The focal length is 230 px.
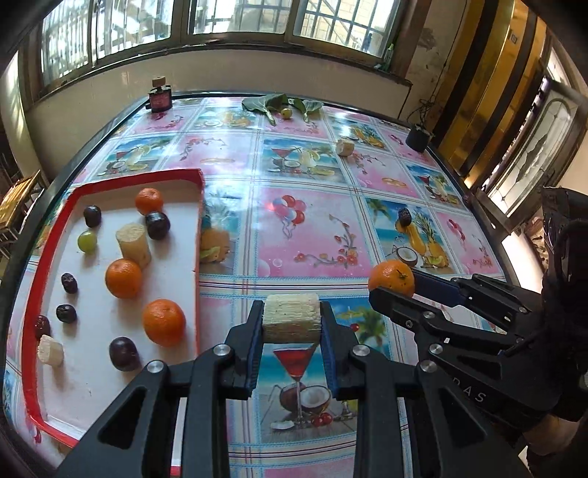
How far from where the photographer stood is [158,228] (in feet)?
0.632

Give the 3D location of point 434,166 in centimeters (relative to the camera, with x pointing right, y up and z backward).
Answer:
(34.7, 20.1, -44.5)

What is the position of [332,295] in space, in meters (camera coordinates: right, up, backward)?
(0.039, -0.044, -0.208)

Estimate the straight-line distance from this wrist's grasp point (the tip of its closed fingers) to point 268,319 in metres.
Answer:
0.032

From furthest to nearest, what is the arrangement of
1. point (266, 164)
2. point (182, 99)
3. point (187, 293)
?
point (182, 99) → point (266, 164) → point (187, 293)

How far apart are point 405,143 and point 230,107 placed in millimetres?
430

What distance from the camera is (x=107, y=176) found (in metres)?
0.252

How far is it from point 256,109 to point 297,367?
1.601 ft

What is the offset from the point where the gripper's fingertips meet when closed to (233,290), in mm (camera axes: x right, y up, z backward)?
(-51, -2, -64)

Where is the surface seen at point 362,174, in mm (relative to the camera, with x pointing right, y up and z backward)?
(114, 119, -337)

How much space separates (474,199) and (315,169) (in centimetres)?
38.2

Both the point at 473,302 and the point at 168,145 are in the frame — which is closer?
the point at 473,302

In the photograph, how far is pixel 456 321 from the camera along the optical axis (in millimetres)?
210

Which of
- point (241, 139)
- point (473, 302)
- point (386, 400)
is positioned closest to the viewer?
point (386, 400)

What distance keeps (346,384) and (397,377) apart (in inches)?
0.78

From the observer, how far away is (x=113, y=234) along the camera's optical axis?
19.6cm

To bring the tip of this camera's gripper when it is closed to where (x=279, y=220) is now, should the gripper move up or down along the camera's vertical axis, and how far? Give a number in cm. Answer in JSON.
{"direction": "up", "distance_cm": 6.6}

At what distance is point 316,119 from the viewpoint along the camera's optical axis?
0.444 meters

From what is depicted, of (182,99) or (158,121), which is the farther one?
(182,99)

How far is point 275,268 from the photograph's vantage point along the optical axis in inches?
8.43

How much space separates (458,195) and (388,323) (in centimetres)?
38.3

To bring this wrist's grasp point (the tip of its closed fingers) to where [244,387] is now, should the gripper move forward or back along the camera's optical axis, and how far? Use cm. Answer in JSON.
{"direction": "back", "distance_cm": 6.6}

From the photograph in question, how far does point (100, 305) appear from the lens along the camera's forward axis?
151 millimetres

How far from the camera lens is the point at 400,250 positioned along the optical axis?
0.257 metres

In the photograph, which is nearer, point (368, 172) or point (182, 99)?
point (368, 172)

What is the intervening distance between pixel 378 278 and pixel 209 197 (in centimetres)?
20.7

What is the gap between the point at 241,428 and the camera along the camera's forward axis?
127 mm
